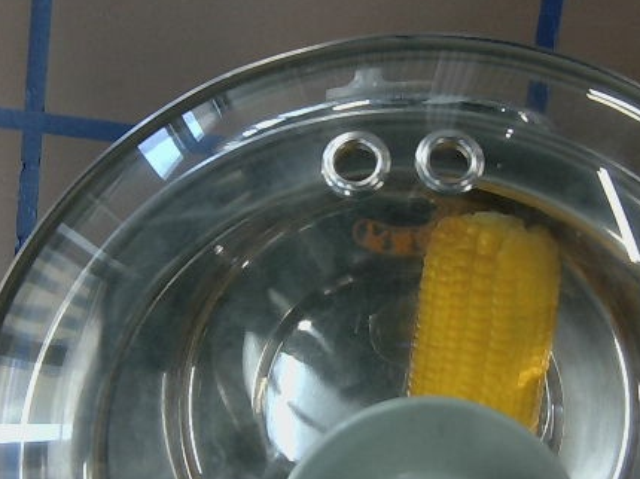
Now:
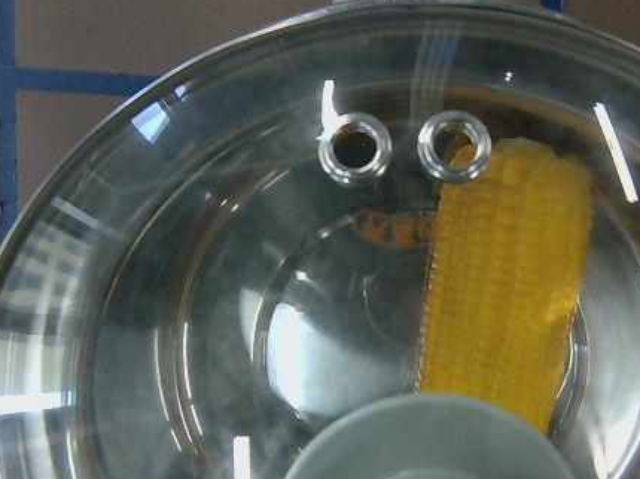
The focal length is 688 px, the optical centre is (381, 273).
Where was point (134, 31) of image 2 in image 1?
[157, 88]
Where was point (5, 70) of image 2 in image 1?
[34, 116]
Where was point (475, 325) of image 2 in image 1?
[453, 379]
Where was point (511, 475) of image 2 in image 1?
moved
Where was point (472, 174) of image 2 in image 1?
moved
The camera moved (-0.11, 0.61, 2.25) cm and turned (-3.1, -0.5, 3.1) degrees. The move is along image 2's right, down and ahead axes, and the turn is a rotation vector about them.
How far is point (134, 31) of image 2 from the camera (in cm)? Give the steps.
Match in image 1: (157, 88)
Lens distortion: small
Without the rotation = (157, 88) rotated by (3.1, 0.5, -3.1) degrees = (149, 61)
Shift in y = 61 − 31 = 30 px
Pixels from centre = 61 − 273 = -212 px
Depth = (focal length × move down − pixels from centre × move ahead) ÷ shift = (688 × 0.61 − (-212) × 2.25) ÷ 30 = (419.68 − (-477)) ÷ 30 = 896.68 ÷ 30 = 29.9 cm
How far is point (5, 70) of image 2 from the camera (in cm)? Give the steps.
Match in image 1: (34, 116)
Lens distortion: small
Without the rotation = (34, 116) rotated by (3.1, 0.5, -3.1) degrees = (28, 96)
Shift in y = 96 − 70 = 26 px
Pixels from centre = 96 − 273 = -177 px
Depth = (focal length × move down − pixels from centre × move ahead) ÷ shift = (688 × 0.61 − (-177) × 2.25) ÷ 26 = (419.68 − (-398.25)) ÷ 26 = 817.93 ÷ 26 = 31.5 cm
